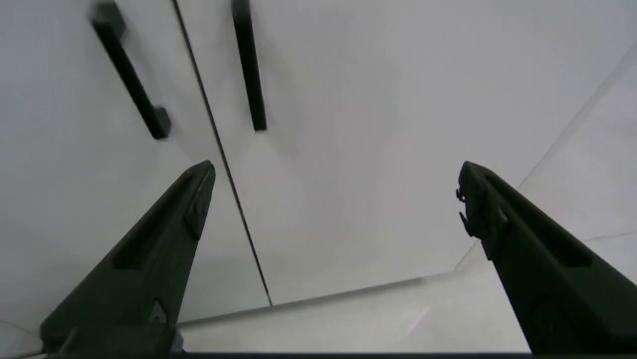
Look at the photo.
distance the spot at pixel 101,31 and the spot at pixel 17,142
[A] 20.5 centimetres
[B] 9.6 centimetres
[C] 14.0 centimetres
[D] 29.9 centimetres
[C]
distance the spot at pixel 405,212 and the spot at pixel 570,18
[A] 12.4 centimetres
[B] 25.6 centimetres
[B]
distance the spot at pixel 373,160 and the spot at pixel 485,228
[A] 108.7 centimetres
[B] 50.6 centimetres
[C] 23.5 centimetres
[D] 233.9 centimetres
[C]
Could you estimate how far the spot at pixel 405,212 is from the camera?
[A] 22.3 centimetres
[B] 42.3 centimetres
[B]
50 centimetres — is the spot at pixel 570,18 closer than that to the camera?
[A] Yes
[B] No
[A]
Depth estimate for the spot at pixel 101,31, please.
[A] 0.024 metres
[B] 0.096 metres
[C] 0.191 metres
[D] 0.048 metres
[C]
